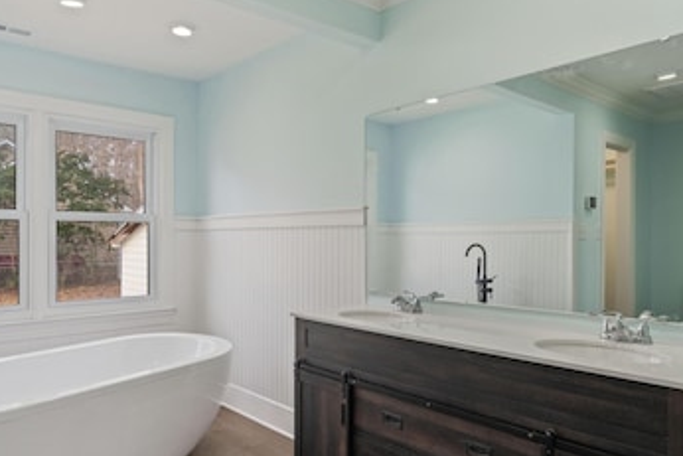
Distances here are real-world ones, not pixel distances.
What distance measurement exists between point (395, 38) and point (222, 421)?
2.73m

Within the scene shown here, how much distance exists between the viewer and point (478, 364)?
71.5 inches

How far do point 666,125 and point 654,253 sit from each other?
0.46m

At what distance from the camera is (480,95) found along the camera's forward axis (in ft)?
8.16

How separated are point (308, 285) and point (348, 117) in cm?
106

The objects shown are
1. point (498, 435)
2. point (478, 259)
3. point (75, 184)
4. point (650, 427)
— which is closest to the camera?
point (650, 427)

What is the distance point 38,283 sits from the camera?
3.53 meters

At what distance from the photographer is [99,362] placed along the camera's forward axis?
3.31 m

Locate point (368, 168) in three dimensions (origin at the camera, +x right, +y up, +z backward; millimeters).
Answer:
(136, 323, -3004)

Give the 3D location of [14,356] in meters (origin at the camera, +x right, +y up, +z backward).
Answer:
(-2.00, -0.79, -3.08)

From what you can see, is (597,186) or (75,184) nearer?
(597,186)

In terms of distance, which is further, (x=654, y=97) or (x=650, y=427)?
(x=654, y=97)

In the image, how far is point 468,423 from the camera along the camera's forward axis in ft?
6.01

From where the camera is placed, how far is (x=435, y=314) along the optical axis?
104 inches

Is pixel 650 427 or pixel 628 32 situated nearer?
pixel 650 427

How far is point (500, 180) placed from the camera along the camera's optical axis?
2.44 metres

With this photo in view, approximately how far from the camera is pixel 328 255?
3231 mm

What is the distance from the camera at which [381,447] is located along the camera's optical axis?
212 centimetres

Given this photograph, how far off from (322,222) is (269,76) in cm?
117

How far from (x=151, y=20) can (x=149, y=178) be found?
4.64 feet

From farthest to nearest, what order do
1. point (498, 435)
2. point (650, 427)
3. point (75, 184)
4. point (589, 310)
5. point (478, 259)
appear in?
point (75, 184)
point (478, 259)
point (589, 310)
point (498, 435)
point (650, 427)

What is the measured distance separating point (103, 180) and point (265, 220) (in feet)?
4.40

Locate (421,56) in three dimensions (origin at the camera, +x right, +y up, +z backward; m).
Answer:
(0.39, 0.85, -2.74)
